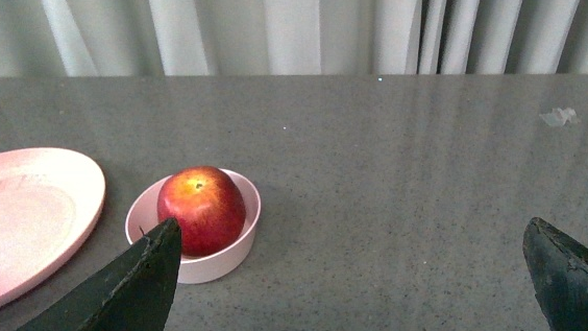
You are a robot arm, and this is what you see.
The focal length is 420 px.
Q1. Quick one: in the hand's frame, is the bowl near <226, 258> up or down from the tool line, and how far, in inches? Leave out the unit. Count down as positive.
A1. 7.9

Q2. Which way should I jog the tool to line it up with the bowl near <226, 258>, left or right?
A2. left

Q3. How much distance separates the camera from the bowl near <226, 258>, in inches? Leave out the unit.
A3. 14.1

